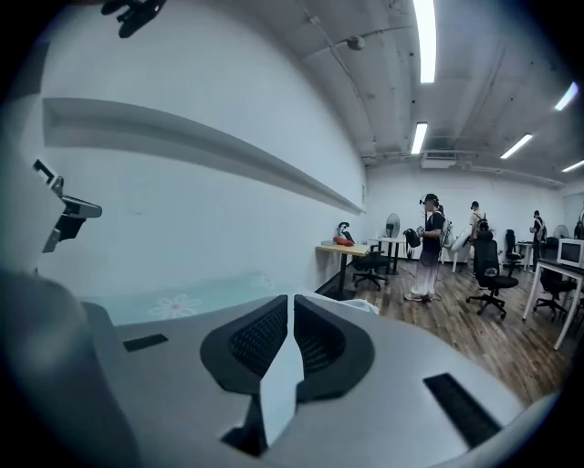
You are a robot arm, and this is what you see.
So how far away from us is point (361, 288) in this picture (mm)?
2028 mm

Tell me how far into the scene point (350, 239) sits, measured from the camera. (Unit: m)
2.454 m

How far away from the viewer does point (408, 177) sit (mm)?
3467 mm

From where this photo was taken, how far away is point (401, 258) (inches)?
145.4 in

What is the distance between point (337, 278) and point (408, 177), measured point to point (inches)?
155.0 in

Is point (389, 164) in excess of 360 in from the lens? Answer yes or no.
no

